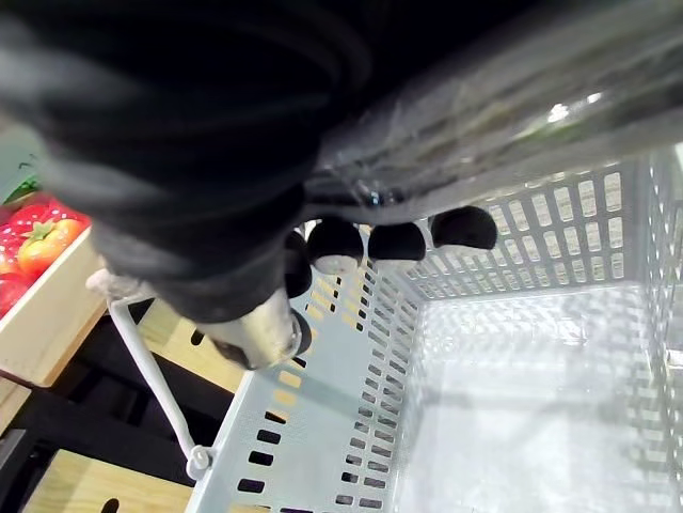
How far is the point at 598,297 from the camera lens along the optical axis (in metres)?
0.29

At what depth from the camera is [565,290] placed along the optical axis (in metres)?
0.31

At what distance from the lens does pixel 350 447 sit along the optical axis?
0.28 metres

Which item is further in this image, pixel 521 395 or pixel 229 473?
pixel 521 395

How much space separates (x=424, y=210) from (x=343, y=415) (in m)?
0.24

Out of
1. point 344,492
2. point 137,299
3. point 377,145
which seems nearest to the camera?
point 377,145

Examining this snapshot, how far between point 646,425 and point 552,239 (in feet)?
0.51

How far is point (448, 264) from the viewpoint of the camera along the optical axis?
33.0 cm

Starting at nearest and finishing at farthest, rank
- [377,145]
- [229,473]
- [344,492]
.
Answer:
[377,145]
[229,473]
[344,492]

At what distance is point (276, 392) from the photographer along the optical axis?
22.3 centimetres

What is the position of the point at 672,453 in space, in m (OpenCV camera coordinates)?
(0.239, 0.130, 0.219)

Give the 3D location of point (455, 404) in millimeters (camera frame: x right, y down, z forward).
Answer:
(121, 134, 320)

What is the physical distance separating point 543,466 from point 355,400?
0.16 meters

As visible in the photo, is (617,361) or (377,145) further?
(617,361)

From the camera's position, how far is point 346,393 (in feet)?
0.93

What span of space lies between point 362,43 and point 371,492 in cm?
33.4

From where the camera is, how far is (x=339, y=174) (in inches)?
3.11

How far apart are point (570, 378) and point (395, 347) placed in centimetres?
15.5

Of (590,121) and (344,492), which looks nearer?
(590,121)

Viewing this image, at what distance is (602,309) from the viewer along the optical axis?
288 millimetres

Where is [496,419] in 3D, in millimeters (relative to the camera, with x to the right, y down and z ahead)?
(149, 137, 295)

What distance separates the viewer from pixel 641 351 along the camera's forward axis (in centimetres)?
26.0

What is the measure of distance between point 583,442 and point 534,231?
173 mm
